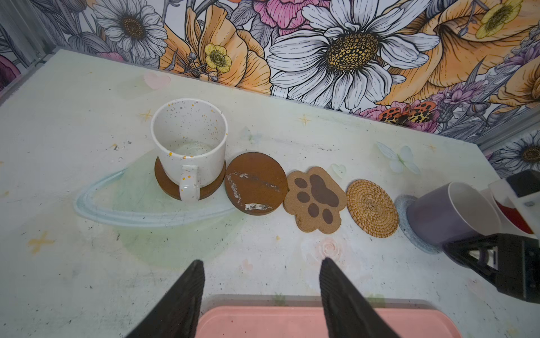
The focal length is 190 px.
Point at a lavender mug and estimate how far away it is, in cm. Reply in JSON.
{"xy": [438, 216], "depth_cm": 31.2}
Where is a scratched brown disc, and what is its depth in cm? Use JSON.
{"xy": [256, 183], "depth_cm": 32.0}
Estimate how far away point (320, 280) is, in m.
0.095
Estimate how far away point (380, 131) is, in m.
0.501
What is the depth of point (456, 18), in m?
0.354
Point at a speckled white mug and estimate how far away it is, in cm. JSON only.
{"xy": [189, 140], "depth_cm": 30.8}
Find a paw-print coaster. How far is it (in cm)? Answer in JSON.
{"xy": [315, 199], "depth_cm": 34.0}
